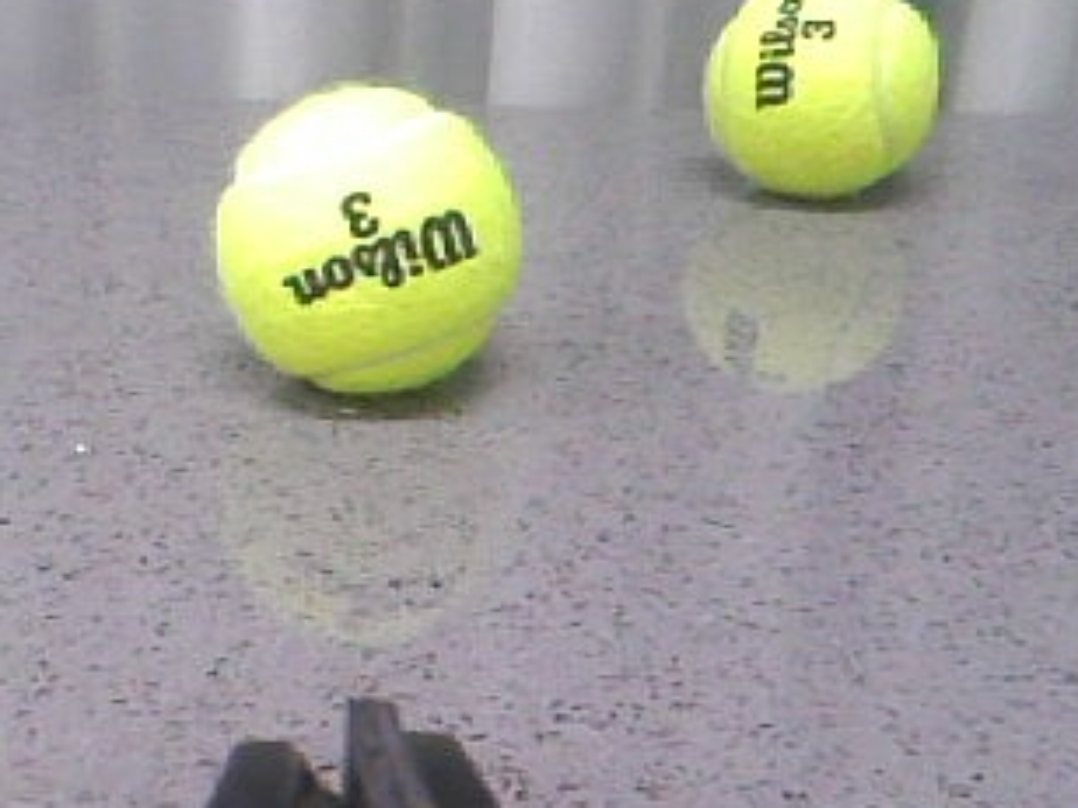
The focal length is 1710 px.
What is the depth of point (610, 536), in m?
0.330
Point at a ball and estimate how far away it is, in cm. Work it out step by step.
Pixel: (369, 215)
Edges: (299, 375), (434, 106)
Size in pixels = √((434 − 299)² + (375 − 106)²) = 301 px
Real size ≈ 6.5 cm
Depth = focal length × real size ÷ size in pixels = 1710 × 6.5 ÷ 301 = 36.9 cm
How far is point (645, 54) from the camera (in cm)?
65.6
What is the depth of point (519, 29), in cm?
64.5
